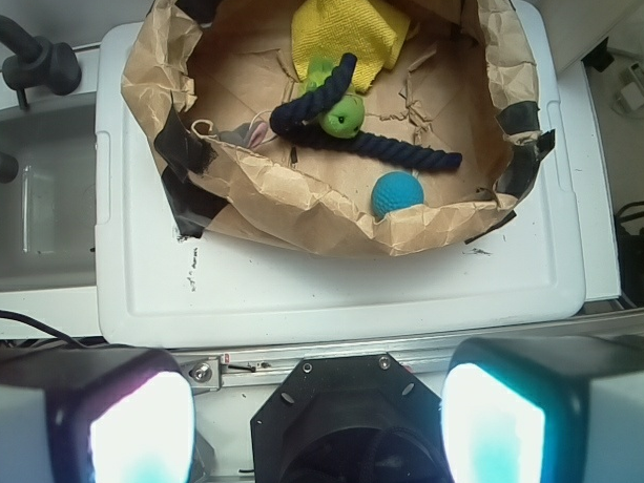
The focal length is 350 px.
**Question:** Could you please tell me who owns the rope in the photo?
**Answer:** Sorry, the photo can't show that.

**Question:** Please compute the straight-line distance between the blue ball seen at (396,195) and the spot at (408,271). Measure in m.
**Answer:** 0.08 meters.

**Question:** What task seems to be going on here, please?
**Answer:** Possibly picking items from a paper bag.

**Question:** Give me the depth of the spot at (426,182). Measure in m.
**Answer:** 0.30 meters.

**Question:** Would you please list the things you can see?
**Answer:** I can see a crumpled paper bag with black tape, a yellow cloth, a dark blue rope, a green toy-like object, a blue ball, a white plastic lid or board, a sink with a tap, and parts of the gripper.

**Question:** Need depth of the blue ball seen at (396,195) from the camera. Measure in m.
**Answer:** 0.28 meters.

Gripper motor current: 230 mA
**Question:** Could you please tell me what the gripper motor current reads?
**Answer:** It reads 230 mA.

